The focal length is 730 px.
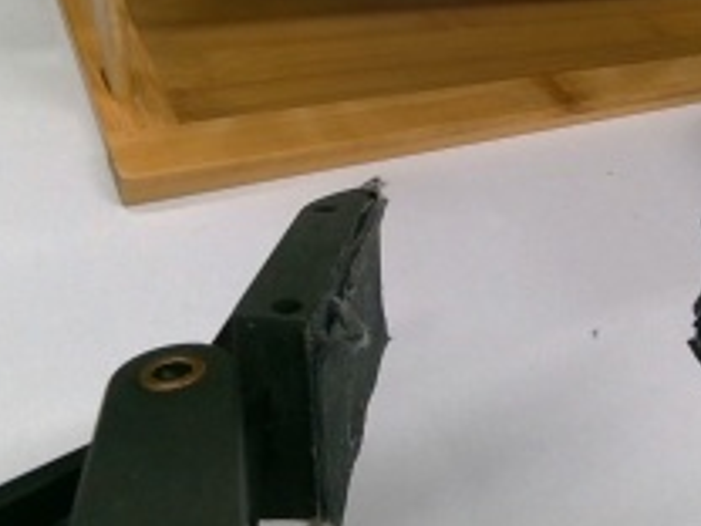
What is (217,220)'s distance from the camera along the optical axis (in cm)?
21.1

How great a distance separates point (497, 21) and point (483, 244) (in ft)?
0.436

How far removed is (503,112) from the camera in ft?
0.810

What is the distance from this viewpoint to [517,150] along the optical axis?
0.815 ft

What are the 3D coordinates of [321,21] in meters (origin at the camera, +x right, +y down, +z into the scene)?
(-0.010, -0.093, 0.282)

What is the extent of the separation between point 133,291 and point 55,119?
7.4 cm

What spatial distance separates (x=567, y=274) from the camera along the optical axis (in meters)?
0.209

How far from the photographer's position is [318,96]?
24.8 cm

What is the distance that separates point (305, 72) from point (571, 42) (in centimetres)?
12.1

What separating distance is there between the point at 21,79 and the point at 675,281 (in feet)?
0.694

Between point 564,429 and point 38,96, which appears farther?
point 38,96

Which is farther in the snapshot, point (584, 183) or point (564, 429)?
point (584, 183)

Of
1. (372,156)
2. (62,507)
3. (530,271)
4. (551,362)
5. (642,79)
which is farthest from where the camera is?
(642,79)

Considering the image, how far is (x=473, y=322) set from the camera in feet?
0.635

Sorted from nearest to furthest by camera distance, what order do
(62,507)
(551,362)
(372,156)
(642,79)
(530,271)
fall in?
(62,507)
(551,362)
(530,271)
(372,156)
(642,79)

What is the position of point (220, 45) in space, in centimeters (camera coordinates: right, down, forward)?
(-4.4, -7.6, 26.2)

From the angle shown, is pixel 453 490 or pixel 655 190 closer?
pixel 453 490

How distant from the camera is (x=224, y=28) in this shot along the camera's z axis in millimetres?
268

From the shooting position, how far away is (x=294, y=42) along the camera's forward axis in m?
0.269

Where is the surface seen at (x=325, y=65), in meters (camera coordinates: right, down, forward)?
(-0.008, -0.070, 0.261)

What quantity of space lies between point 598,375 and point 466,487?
0.161 feet

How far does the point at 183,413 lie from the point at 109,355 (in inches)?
4.54

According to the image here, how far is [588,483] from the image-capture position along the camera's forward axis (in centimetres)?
16.4
